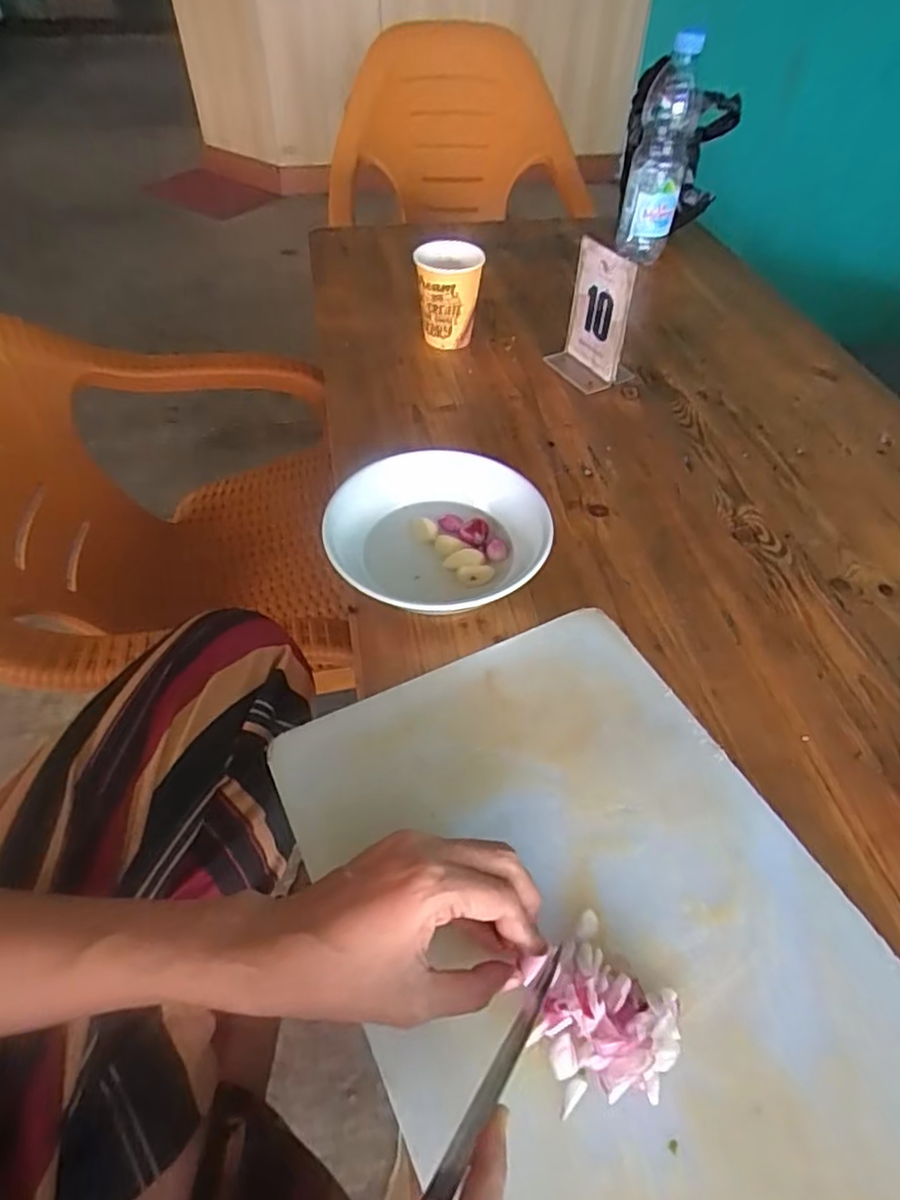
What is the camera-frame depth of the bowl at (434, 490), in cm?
48.0
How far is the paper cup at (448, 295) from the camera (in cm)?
69.6
